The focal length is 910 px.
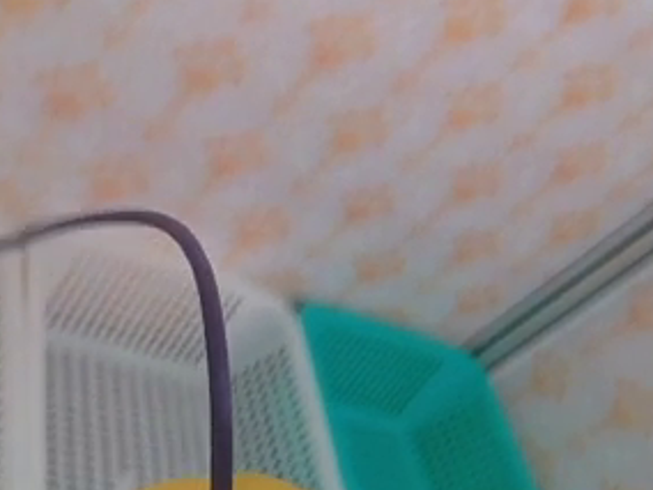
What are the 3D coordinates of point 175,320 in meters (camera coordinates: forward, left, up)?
(0.789, 0.133, -0.066)

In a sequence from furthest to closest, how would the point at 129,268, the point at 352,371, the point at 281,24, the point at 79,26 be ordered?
the point at 352,371 → the point at 129,268 → the point at 281,24 → the point at 79,26

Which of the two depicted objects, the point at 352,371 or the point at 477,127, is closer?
the point at 477,127

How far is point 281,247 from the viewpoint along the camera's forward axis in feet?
2.62

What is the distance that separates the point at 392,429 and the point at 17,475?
52.7 cm

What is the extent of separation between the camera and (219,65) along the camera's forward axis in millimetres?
619

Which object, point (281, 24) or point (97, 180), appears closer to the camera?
point (281, 24)

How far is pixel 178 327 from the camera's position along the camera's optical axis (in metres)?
0.80

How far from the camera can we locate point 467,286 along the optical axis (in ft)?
3.05

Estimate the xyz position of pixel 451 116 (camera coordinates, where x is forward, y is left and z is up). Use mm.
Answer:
(724, -96, 102)

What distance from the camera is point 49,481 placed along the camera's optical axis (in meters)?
0.66

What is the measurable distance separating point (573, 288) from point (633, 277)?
56mm

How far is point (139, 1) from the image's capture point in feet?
1.83

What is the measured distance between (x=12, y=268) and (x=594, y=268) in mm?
569

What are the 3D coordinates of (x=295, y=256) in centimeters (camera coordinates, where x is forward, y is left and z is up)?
(81.6, 3.0, -0.9)

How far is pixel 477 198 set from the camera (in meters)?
0.82

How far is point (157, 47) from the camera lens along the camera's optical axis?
59.1cm

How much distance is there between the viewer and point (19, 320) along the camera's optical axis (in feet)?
1.98

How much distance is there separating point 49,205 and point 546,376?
54.6cm

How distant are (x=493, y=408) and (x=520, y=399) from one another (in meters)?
0.05

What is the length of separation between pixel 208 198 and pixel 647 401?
45.7 cm

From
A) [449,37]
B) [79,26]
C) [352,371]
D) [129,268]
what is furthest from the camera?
[352,371]
